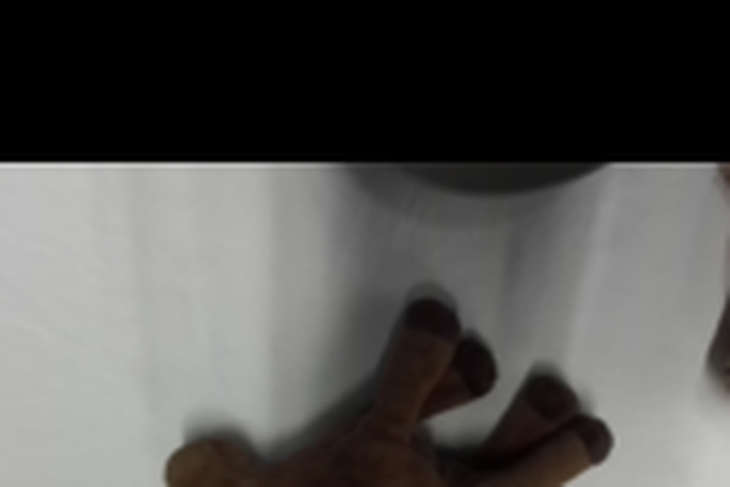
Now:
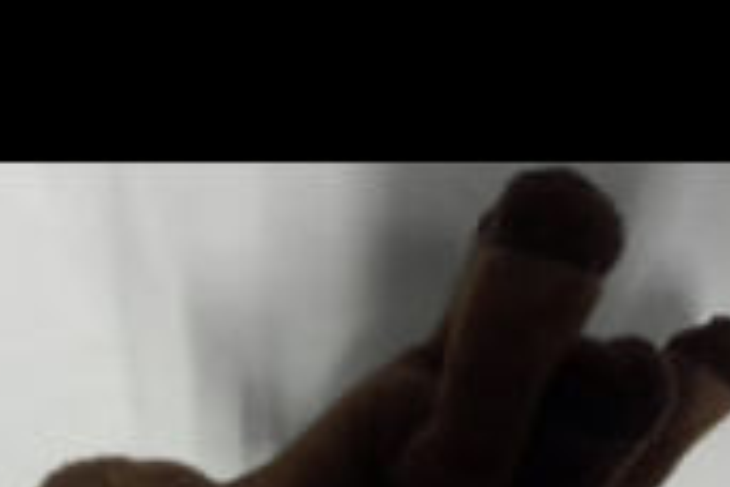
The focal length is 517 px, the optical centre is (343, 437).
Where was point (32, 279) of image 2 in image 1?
[119, 399]
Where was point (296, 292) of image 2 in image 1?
[307, 411]
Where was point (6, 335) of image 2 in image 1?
[97, 434]
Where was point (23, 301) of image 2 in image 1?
[112, 412]
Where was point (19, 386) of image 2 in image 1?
[103, 468]
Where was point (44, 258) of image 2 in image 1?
[129, 385]
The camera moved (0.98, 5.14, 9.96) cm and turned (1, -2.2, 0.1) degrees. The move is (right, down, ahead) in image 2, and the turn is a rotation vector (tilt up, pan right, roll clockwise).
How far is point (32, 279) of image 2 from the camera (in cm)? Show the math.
Same point in image 1: (119, 399)
Lens distortion: small
Without the rotation = (119, 399) rotated by (-1, 2.2, -0.1) degrees = (142, 409)
Shift in y = 409 − 279 = 130 px
Pixels from centre = 409 − 437 = -28 px
Depth = (focal length × move down − pixels from centre × move ahead) ÷ shift = (517 × 5.14 − (-28) × 9.96) ÷ 130 = (2657.38 − (-278.88)) ÷ 130 = 2936.26 ÷ 130 = 22.6 cm
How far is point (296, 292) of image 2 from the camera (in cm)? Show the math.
Same point in image 1: (307, 411)
Lens distortion: small
Without the rotation = (307, 411) rotated by (-1, 2.2, -0.1) degrees = (327, 420)
Shift in y = 420 − 292 = 128 px
Pixels from centre = 420 − 437 = -17 px
Depth = (focal length × move down − pixels from centre × move ahead) ÷ shift = (517 × 5.14 − (-17) × 9.96) ÷ 128 = (2657.38 − (-169.32)) ÷ 128 = 2826.7 ÷ 128 = 22.1 cm
